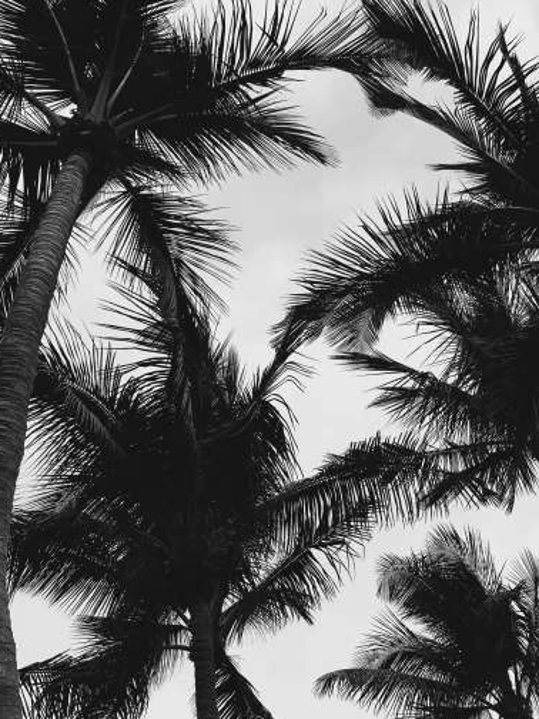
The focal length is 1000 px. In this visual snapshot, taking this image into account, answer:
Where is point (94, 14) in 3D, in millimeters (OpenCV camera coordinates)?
(-1466, -2885, 8572)

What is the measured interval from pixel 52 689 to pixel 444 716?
880cm

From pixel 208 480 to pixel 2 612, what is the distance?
6.52m

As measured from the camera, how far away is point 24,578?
1130 cm

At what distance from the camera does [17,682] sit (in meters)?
4.36

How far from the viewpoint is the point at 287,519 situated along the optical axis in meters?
11.9

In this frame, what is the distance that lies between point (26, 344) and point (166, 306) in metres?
3.83

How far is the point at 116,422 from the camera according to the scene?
10726mm

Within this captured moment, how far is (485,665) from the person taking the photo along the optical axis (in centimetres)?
1705

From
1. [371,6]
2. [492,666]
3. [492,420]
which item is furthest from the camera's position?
[492,666]

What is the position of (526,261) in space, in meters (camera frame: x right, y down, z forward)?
(2.75, -1.04, 10.78)

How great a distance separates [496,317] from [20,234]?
24.7 feet

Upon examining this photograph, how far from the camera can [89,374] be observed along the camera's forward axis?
1082 cm

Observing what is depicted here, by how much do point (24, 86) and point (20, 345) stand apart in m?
3.57

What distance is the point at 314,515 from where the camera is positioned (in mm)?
12088

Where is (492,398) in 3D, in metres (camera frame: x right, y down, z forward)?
(2.36, 0.42, 10.56)

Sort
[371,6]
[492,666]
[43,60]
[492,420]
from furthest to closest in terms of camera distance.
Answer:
1. [492,666]
2. [492,420]
3. [371,6]
4. [43,60]

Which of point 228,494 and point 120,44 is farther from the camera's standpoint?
point 228,494

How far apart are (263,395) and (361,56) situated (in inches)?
157

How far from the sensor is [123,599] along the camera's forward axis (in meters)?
11.7

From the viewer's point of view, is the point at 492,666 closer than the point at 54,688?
No

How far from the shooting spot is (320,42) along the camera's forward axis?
29.0 ft

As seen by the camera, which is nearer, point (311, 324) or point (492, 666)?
point (311, 324)
